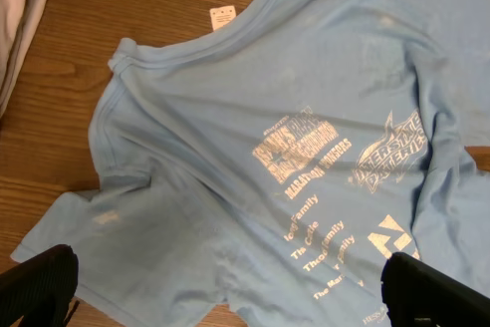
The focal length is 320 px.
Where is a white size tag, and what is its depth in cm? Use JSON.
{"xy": [223, 14], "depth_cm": 33.4}
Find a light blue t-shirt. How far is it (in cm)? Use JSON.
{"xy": [283, 129], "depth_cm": 34.4}
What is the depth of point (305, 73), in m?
0.345
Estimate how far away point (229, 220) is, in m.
0.340
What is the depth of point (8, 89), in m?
0.310
